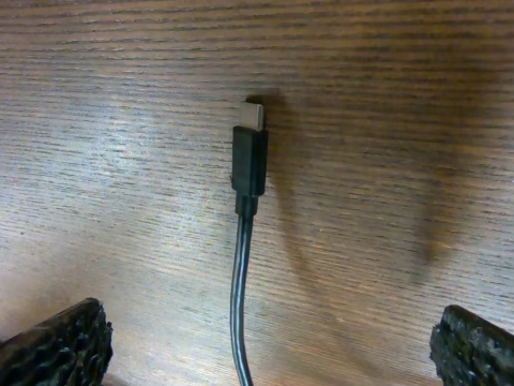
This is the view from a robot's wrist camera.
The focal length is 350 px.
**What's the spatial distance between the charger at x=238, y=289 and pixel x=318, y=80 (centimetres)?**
6.9

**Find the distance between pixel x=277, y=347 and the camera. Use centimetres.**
15.1

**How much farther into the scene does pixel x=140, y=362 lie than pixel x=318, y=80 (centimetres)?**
13.0

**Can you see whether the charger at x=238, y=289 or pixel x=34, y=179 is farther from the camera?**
pixel x=34, y=179

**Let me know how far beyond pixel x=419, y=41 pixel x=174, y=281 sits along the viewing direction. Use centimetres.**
8.3

